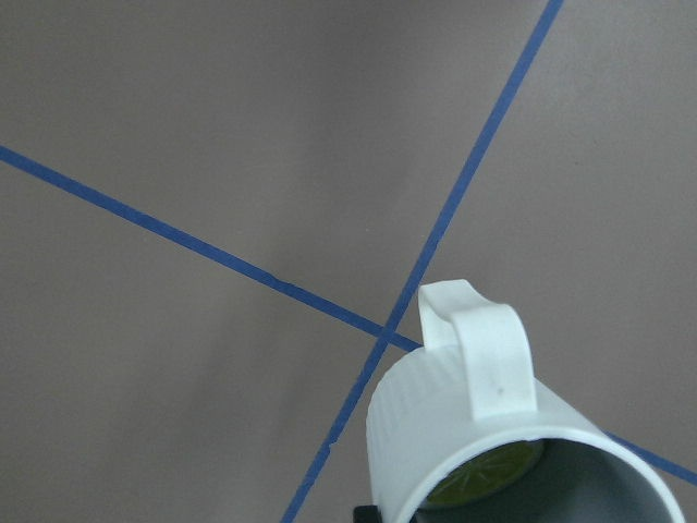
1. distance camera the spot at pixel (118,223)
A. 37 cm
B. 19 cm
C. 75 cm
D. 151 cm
A
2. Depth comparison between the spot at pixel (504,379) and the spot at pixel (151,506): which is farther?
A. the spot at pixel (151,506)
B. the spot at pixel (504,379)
A
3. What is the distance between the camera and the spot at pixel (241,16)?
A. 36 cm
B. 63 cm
A
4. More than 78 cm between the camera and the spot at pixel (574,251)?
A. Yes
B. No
B
